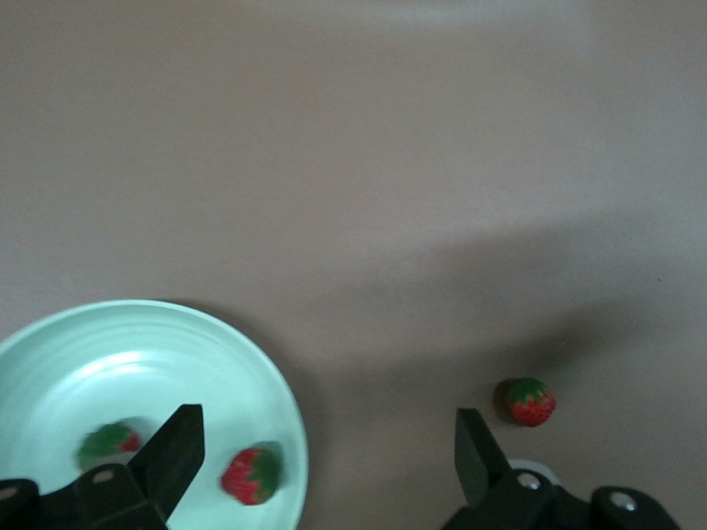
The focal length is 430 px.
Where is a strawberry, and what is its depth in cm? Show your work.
Position in the image: (531, 403)
Edges: (513, 415), (544, 384)
Size in pixels = √((544 − 513)² + (415 − 384)²) = 44 px
Real size ≈ 3.1 cm
Depth = focal length × real size / size in pixels = 430 × 3.1 / 44 = 30.3 cm
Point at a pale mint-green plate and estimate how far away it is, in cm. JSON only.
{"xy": [94, 364], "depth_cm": 25.6}
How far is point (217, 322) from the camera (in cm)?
25.0
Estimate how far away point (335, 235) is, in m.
0.298
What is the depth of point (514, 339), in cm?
31.8
